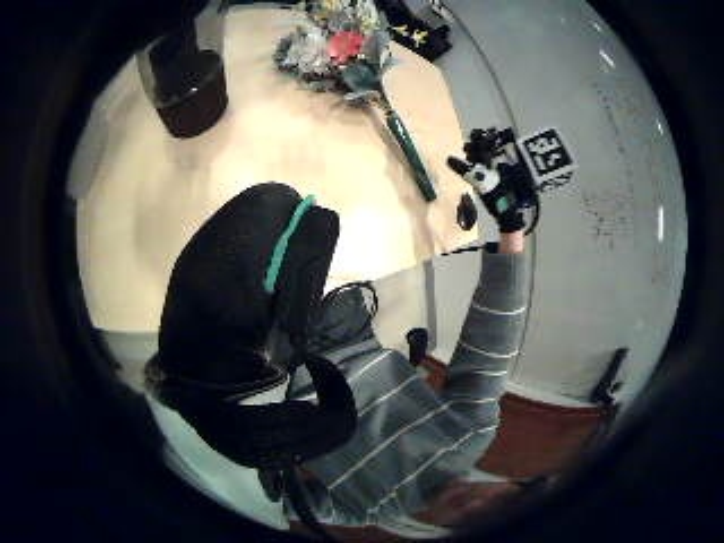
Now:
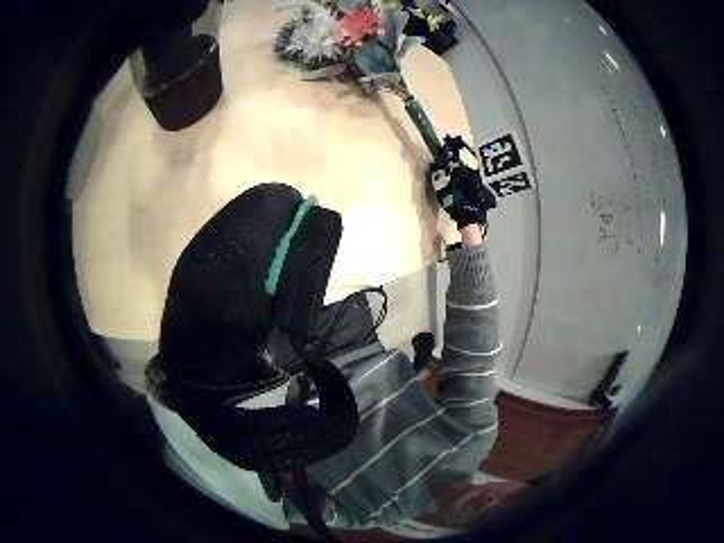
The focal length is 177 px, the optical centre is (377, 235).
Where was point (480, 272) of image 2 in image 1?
moved
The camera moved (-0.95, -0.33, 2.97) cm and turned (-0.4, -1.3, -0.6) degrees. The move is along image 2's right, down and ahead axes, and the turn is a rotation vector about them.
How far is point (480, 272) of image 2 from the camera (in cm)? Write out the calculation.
Same point in image 1: it moved, so can't triangulate
Depth: about 33.5 cm
